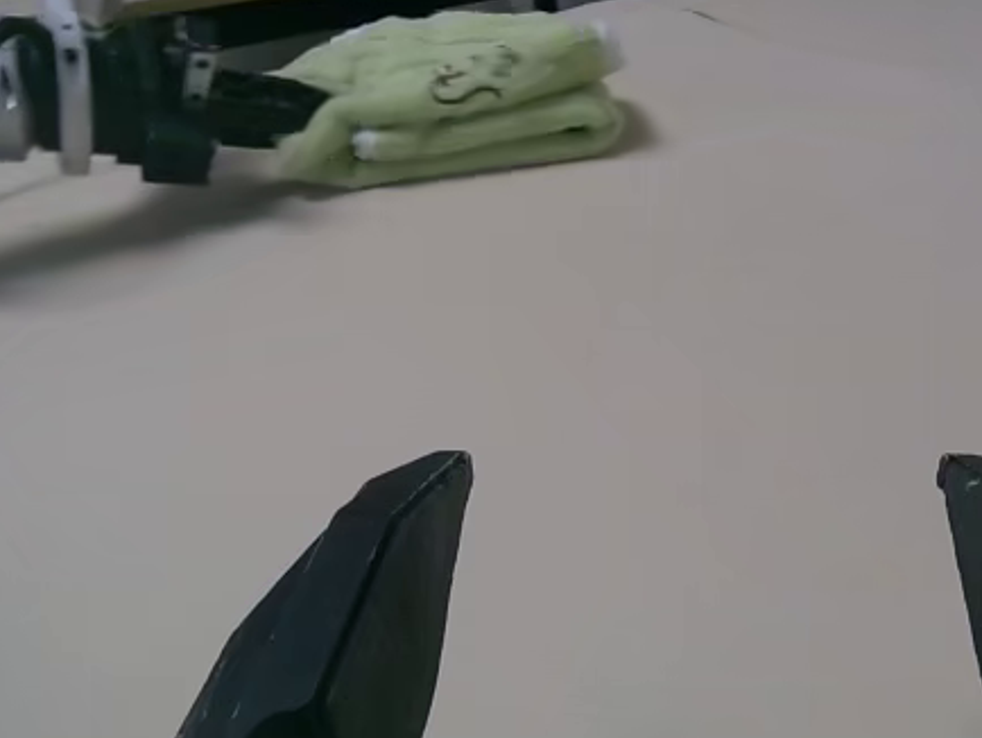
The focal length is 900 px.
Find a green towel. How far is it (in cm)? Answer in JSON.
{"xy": [446, 93], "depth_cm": 42.0}
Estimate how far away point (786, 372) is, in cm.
27.3
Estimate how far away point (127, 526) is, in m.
0.233
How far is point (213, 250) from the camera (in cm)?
37.4
